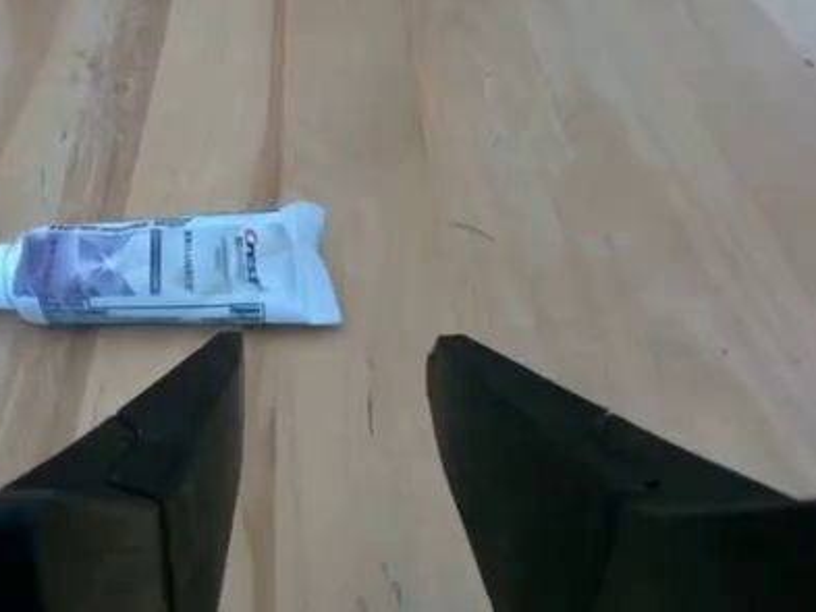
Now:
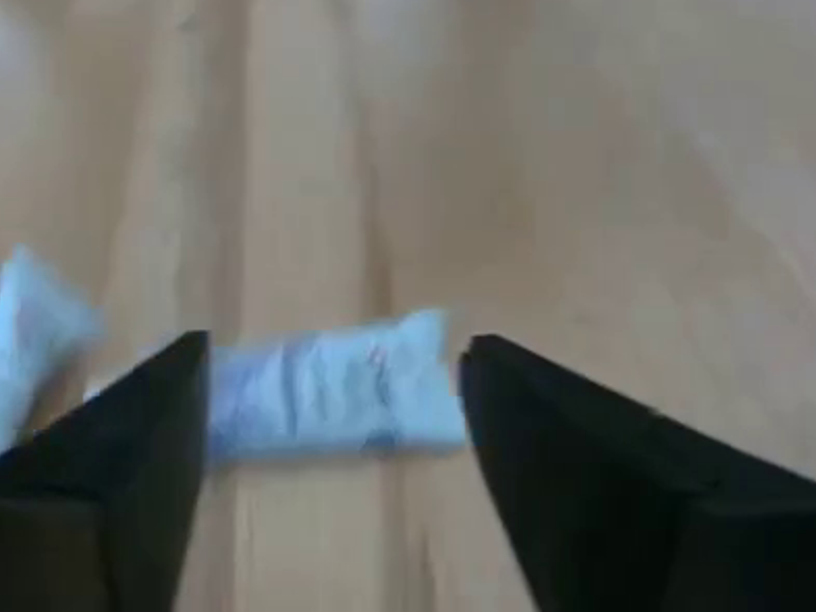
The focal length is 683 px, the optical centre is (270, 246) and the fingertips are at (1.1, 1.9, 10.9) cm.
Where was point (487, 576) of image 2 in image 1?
[331, 450]
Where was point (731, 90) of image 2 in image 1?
[636, 40]
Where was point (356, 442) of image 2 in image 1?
[217, 314]
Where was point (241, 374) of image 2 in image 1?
[108, 241]
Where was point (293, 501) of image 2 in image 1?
[148, 368]
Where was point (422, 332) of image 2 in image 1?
[302, 222]
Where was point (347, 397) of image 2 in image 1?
[214, 271]
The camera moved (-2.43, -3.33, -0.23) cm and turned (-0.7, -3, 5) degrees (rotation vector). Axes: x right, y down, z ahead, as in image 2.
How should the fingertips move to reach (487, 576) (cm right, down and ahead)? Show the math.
Same point in image 1: (331, 450)
Lens distortion: small
Without the rotation = (331, 450) rotated by (0.7, 3, -5) degrees = (384, 435)
Disparity in y = 435 − 576 = -141 px
Pixels from centre = 435 − 246 = 189 px
Depth = (focal length × move down − pixels from centre × move ahead) ÷ disparity = (683 × (-3.33) − 189 × (-0.23)) ÷ (-141) = (-2274.39 − (-43.47)) ÷ (-141) = -2230.92 ÷ (-141) = 15.8 cm
Right of the camera = (x − centre x) × depth ÷ focal length = (487 − 270) × 15.8 ÷ 683 = 5.0 cm
Down from the camera = (y − centre y) × depth ÷ focal length = (576 − 246) × 15.8 ÷ 683 = 7.6 cm
From the fingertips = (right, down, depth) − fingertips = (5.0, 7.6, 15.8) − (1.1, 1.9, 10.9) = (3.9, 5.7, 4.9) cm
Is that point where the fingertips would close? no
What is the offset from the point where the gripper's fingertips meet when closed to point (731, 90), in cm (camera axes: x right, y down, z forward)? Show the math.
Same point in image 1: (636, 40)
Lens distortion: small
Without the rotation = (636, 40) rotated by (0.7, 3, -5) degrees = (664, -9)
Disparity in y = -9 − 90 = -99 px
Pixels from centre = -9 − 246 = -255 px
Depth = (focal length × move down − pixels from centre × move ahead) ÷ disparity = (683 × (-3.33) − (-255) × (-0.23)) ÷ (-99) = (-2274.39 − 58.65) ÷ (-99) = -2333.04 ÷ (-99) = 23.6 cm
Right of the camera ≈ 16.2 cm
Down from the camera ≈ -5.4 cm
From the fingertips = (right, down, depth) − fingertips = (16.2, -5.4, 23.6) − (1.1, 1.9, 10.9) = (15.1, -7.3, 12.7) cm
Is that point where the fingertips would close? no
